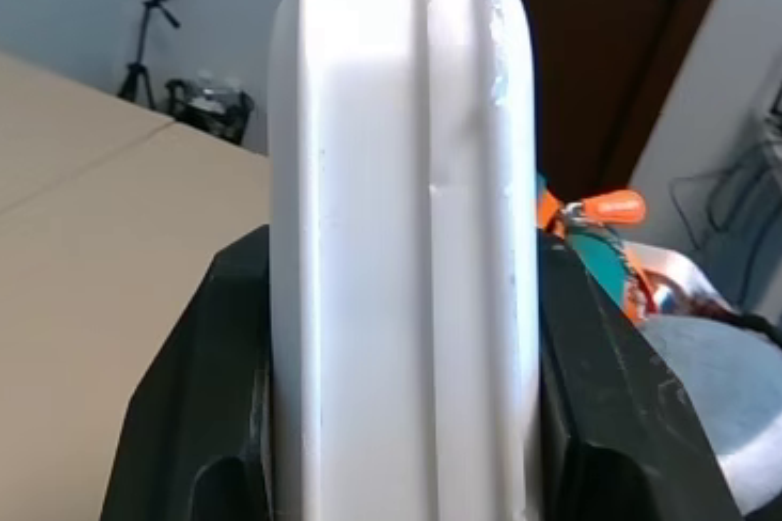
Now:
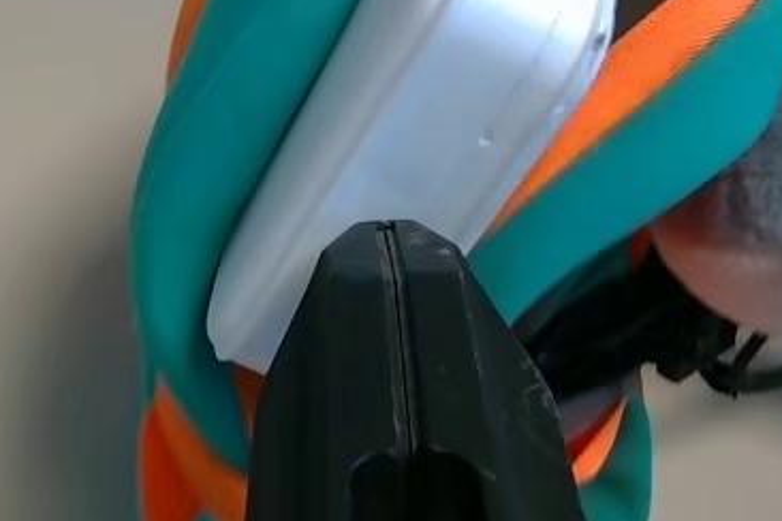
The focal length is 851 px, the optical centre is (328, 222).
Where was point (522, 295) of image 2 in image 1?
hidden
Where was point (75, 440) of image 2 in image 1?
out of view
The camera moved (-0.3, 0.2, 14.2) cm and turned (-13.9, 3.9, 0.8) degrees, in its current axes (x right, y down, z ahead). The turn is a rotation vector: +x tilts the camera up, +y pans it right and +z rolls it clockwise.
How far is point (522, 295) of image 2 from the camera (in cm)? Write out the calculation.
In image 1: hidden, so can't triangulate
Depth by eye ~ 15.7 cm
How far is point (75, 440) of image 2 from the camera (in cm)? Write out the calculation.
In image 1: out of view, so can't triangulate
Depth by eye ~ 28.6 cm
